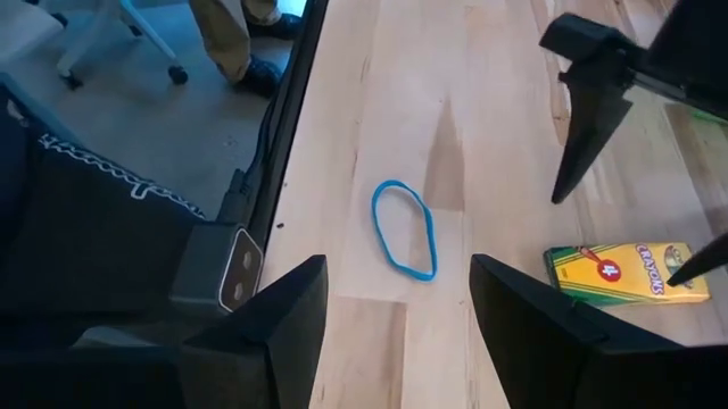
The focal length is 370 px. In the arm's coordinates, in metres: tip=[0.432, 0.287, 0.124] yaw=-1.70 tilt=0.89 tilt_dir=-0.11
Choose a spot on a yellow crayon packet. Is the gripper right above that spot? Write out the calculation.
Yellow crayon packet: pixel (612, 274)
Where the gripper would land: (392, 344)
Offset right in the picture ≈ 0.143 m
Offset up in the picture ≈ 0.042 m
Picture right, in the arm's axes = (cos(yaw), sin(yaw)) = (cos(-1.70), sin(-1.70)) = (-0.129, -0.992)
Picture up, in the arm's axes = (-sin(yaw), cos(yaw)) = (0.992, -0.129)
Move = offset right · picture right + offset up · picture up = 0.143 · (-0.129, -0.992) + 0.042 · (0.992, -0.129) = (0.023, -0.147) m
Target = tip + move = (0.432, 0.287) + (0.023, -0.147) = (0.455, 0.140) m
Length of the move = √(0.023² + (-0.147)²) = 0.149 m
Lined up (within 0.02 m)? 0.149 ≥ 0.02, so no
